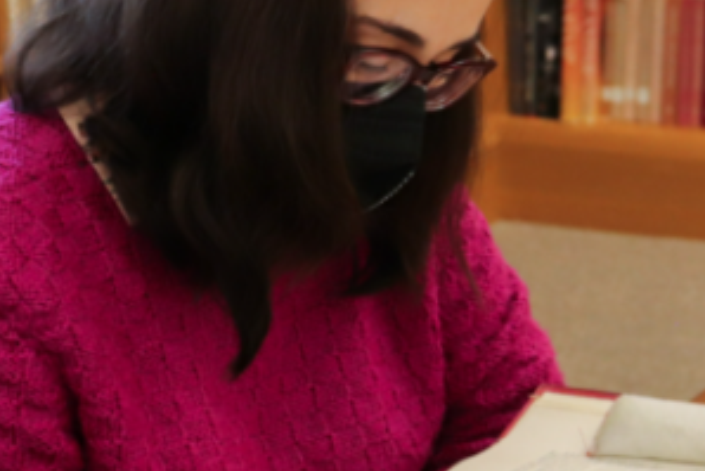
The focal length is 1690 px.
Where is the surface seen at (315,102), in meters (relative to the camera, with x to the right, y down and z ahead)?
(-0.02, -0.07, 0.95)

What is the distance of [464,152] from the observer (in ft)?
3.88

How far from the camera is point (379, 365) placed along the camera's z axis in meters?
1.20

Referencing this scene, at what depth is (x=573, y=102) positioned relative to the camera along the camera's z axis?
3645mm

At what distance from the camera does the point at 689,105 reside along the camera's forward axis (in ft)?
11.7

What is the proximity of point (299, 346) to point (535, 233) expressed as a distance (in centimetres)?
257

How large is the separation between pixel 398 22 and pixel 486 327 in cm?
34

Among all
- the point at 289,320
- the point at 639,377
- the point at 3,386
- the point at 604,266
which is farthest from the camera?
the point at 604,266

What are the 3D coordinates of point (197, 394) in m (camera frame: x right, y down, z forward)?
(-0.10, 0.10, 1.06)

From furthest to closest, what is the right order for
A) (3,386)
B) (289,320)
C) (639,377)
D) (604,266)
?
(604,266) → (639,377) → (289,320) → (3,386)

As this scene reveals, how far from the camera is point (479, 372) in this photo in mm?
1248

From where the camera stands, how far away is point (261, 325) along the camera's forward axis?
1028 mm

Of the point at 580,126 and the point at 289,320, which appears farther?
the point at 580,126

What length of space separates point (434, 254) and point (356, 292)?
99 mm

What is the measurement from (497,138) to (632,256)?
378 millimetres

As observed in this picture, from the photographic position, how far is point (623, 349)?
3.00m

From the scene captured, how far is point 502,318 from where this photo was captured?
127cm

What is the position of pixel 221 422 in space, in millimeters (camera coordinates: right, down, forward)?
(-82, 117, 1068)

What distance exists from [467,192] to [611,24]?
2.42 metres

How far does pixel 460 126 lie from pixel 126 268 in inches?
10.7

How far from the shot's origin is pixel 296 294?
114 cm

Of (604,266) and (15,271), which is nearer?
(15,271)
